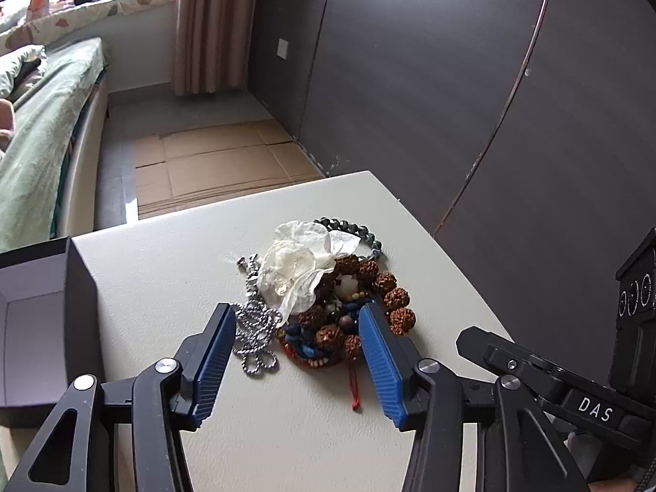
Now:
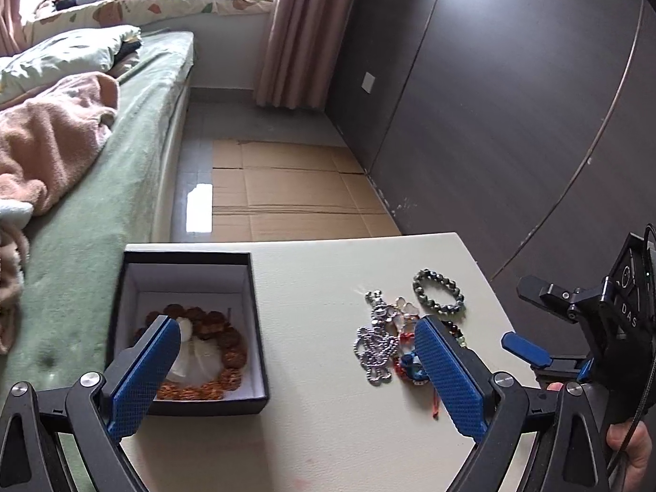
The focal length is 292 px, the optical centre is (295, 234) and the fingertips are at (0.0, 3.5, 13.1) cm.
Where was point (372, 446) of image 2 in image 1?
[260, 458]
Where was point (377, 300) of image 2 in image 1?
[252, 266]
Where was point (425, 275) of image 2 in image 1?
[322, 225]
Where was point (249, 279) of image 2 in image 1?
[79, 264]
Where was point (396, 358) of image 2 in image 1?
[283, 336]
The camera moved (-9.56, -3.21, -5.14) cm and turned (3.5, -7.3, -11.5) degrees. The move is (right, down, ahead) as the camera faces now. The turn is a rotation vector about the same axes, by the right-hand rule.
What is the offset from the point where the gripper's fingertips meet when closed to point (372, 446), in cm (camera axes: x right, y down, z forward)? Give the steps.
Match in image 1: (260, 458)
Lens distortion: too large to triangulate
Depth: about 18.6 cm
Right of the camera: about 6.3 cm
Down from the camera: about 17.3 cm
Offset = (right, down, depth) - fingertips = (6.3, 17.3, 18.6) - (0.0, 3.5, 13.1) = (6.3, 13.8, 5.5) cm
If I closed now, would that point be between the fingertips? no
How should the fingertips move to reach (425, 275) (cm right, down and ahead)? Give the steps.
Match in image 1: (322, 225)
Lens distortion: too large to triangulate
Depth: about 32.2 cm
Right of the camera: about 15.5 cm
Down from the camera: about 4.9 cm
Offset = (right, down, depth) - fingertips = (15.5, 4.9, 32.2) - (0.0, 3.5, 13.1) = (15.5, 1.4, 19.1) cm
If I closed now, would that point be between the fingertips? no
